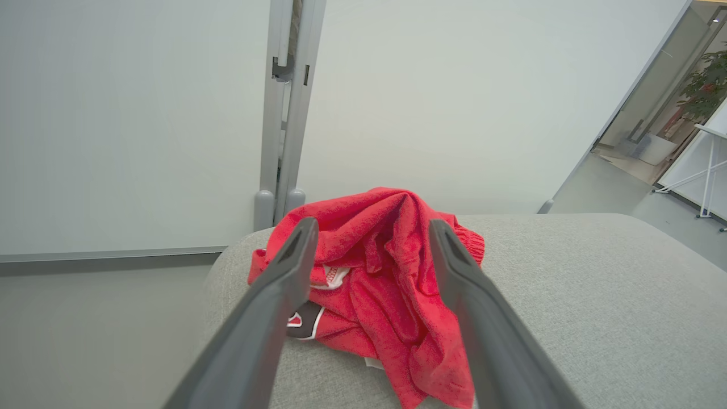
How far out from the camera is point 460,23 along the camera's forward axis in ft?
1.777

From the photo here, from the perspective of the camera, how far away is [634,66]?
0.719m

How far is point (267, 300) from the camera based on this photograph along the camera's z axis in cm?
7.4

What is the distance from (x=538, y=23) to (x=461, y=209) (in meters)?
0.499

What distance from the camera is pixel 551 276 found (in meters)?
0.377

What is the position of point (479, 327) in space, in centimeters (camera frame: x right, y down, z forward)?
(2.8, 2.5, 6.8)

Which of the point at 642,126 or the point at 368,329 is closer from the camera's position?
the point at 368,329

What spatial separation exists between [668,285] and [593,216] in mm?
226

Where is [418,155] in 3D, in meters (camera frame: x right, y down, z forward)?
(0.139, -0.181, 0.718)

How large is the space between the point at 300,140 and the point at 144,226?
1.280 feet

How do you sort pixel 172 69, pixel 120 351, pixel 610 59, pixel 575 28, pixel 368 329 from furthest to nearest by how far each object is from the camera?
pixel 610 59 > pixel 575 28 > pixel 120 351 > pixel 172 69 > pixel 368 329

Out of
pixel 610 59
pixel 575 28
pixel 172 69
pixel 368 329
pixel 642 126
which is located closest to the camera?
pixel 368 329

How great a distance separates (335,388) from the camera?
8.85 inches

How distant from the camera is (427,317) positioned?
178 mm

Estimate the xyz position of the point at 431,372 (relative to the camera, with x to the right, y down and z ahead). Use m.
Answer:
(0.043, 0.097, 0.179)

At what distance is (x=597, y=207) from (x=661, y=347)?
2269mm

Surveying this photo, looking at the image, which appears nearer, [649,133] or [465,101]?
[465,101]

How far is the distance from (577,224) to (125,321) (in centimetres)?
96.9

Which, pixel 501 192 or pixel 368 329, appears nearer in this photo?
pixel 368 329

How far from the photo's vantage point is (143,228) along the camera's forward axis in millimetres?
587

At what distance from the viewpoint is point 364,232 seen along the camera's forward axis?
0.668 ft

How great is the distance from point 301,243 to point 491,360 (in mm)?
68

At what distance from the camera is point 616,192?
2.447 metres
